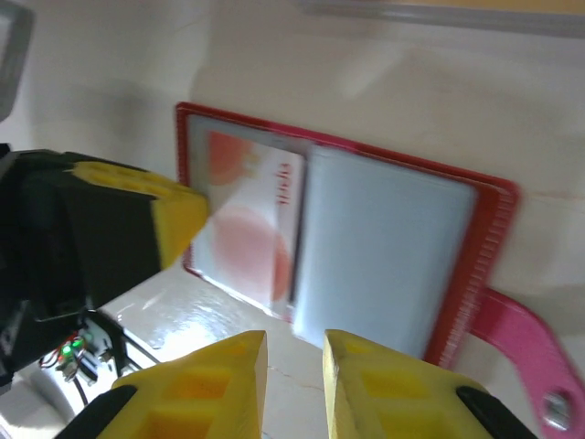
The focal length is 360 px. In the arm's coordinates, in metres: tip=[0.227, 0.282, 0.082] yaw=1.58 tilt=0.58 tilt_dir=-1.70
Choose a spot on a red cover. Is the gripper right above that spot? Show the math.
Red cover: pixel (496, 201)
Where the gripper would land: (379, 256)
Error right in the image ≈ 0.034 m
Error up in the image ≈ 0.029 m
Image right, in the arm's axes = (cos(yaw), sin(yaw)) = (cos(1.58), sin(1.58)) = (-0.009, 1.000)
Image up, in the arm's axes = (-sin(yaw), cos(yaw)) = (-1.000, -0.009)
Move = error right × image right + error up × image up = 0.034 × (-0.009, 1.000) + 0.029 × (-1.000, -0.009) = (-0.029, 0.034) m
New position = tip + move = (0.227, 0.282) + (-0.029, 0.034) = (0.198, 0.316) m
Length of the move = √((-0.029)² + 0.034²) = 0.045 m
Lined up (within 0.02 m)? 0.045 ≥ 0.02, so no
